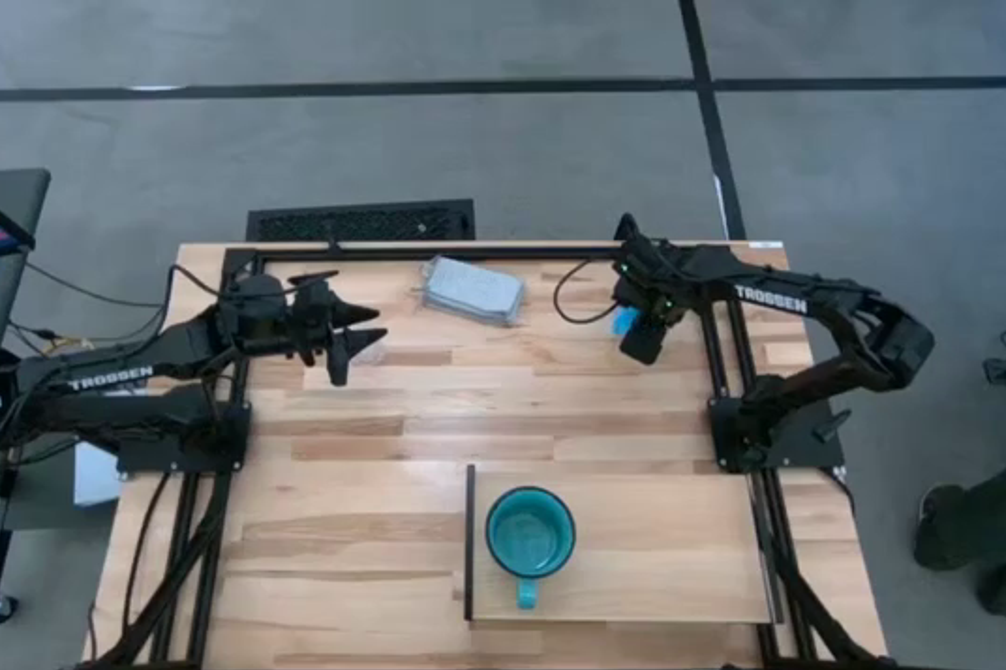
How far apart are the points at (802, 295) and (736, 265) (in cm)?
10.2
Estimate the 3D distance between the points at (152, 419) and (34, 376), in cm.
19.1
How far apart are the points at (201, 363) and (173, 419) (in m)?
0.17
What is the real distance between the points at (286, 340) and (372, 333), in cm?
12.1
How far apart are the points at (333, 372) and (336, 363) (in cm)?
1.9
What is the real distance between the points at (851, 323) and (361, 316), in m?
0.64
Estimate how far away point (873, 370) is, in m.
0.67
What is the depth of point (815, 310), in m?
0.70
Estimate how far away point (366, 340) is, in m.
0.87
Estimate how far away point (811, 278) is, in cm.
71.7
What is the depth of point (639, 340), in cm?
97.1
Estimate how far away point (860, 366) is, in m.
0.68
